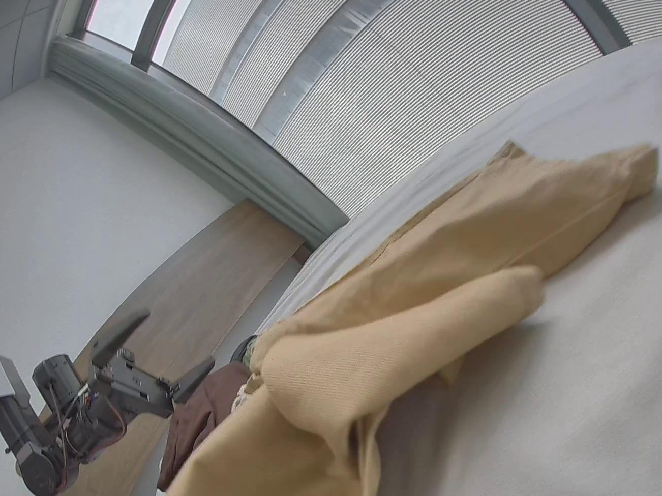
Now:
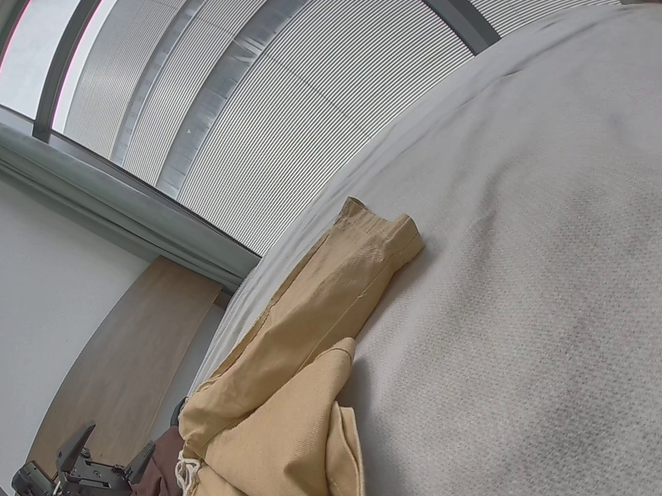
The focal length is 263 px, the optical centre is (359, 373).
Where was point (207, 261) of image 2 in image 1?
[295, 212]
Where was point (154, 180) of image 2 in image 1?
[250, 126]
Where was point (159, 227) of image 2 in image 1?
[252, 169]
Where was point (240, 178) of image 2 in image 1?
[344, 132]
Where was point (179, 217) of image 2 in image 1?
[274, 162]
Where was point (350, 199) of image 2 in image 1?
[509, 142]
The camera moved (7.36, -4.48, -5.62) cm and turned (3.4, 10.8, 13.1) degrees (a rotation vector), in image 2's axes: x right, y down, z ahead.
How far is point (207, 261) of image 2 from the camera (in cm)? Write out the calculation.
Same point in image 1: (295, 212)
Lens distortion: too large to triangulate
Depth by eye ≈ 115.2 cm
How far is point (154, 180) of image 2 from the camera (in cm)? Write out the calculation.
Same point in image 1: (250, 126)
Lens distortion: too large to triangulate
Depth by eye ≈ 87.5 cm
